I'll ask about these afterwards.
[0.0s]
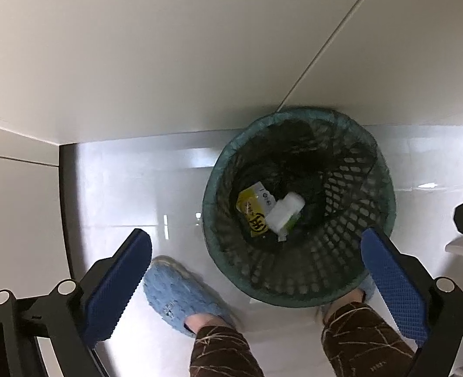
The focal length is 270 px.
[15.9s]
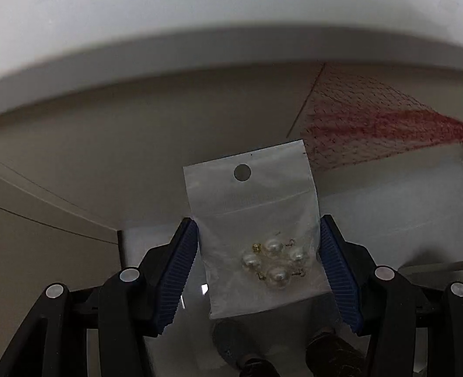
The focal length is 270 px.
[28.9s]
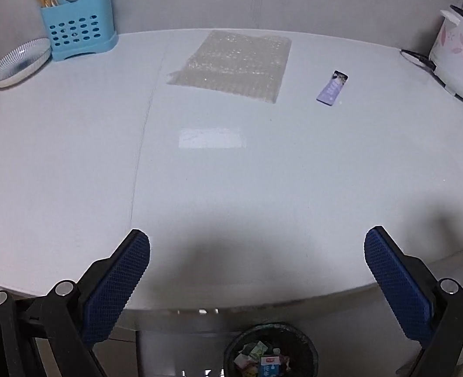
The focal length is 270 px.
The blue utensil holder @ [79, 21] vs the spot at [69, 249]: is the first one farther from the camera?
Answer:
Yes
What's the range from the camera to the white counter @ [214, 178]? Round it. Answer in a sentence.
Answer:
It's roughly 30 centimetres from the lens.
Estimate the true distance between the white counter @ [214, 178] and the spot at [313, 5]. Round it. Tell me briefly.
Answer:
roughly 47 centimetres
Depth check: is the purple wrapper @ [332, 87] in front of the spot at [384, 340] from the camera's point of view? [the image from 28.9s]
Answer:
Yes
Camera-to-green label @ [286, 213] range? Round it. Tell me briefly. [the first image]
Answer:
Roughly 52 centimetres from the viewpoint.
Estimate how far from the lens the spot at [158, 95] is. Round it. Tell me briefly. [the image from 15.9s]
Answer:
21 centimetres from the camera.
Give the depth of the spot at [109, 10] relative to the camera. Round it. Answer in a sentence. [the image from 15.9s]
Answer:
It's 13 centimetres away.
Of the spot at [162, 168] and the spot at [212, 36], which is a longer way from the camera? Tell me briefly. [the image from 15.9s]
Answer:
Farther: the spot at [162, 168]
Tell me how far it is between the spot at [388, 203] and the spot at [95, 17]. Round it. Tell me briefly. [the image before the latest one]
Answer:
114 centimetres
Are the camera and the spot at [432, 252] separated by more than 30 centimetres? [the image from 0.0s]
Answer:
Yes
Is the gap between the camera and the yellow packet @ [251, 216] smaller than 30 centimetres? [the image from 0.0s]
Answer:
No
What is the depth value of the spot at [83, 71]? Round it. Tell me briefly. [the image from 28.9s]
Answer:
Roughly 42 centimetres from the viewpoint.
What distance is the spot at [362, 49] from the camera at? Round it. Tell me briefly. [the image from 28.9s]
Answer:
Around 53 centimetres.
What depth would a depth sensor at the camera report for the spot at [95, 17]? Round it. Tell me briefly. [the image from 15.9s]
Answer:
Estimated at 13 centimetres.
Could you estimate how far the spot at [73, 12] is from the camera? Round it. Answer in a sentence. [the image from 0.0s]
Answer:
It's 11 centimetres away.
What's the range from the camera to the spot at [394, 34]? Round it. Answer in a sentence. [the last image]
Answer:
The camera is 52 centimetres from the spot at [394, 34].
